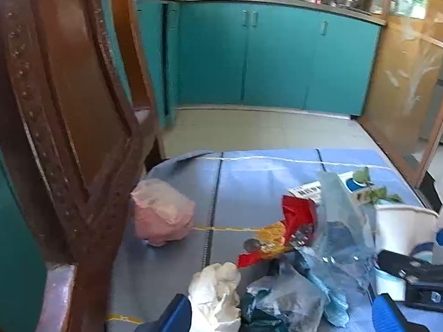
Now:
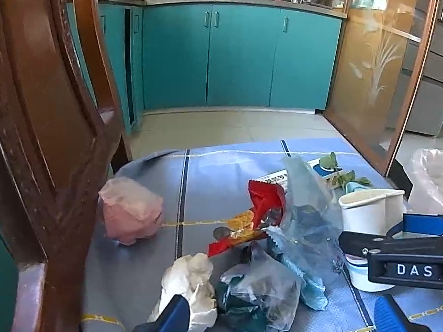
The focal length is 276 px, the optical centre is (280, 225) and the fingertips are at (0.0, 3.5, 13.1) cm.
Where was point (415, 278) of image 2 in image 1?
out of view
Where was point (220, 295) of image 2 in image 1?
[245, 305]
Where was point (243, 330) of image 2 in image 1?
out of view
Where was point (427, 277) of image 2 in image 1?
out of view
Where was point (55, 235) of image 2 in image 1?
[85, 236]
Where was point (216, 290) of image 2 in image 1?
[241, 299]
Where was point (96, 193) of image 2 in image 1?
[128, 194]
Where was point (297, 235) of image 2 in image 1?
[326, 253]
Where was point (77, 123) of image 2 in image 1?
[111, 118]
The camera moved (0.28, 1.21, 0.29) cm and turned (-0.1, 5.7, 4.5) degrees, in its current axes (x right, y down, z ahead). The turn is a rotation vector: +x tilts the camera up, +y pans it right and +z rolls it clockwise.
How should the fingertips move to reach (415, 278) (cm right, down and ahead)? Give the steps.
Match in image 1: out of view, so can't triangulate
Depth ~ 14.0 cm
Right of the camera ~ 7.6 cm
Down from the camera ~ 3.0 cm
From the fingertips = (right, down, depth) - fingertips = (7.6, 3.0, 14.0) - (0.0, 3.5, 13.1) = (7.6, -0.5, 0.9) cm
If I closed now, would that point be between the fingertips? no
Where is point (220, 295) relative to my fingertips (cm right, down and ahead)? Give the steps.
Match in image 1: (245, 305)
Lens distortion: too large to triangulate
Depth ~ 20.4 cm
Right of the camera ~ -4.6 cm
Down from the camera ~ 5.4 cm
From the fingertips = (right, down, depth) - fingertips = (-4.6, 5.4, 20.4) - (0.0, 3.5, 13.1) = (-4.6, 1.9, 7.3) cm
If I closed now, would that point be between the fingertips? no
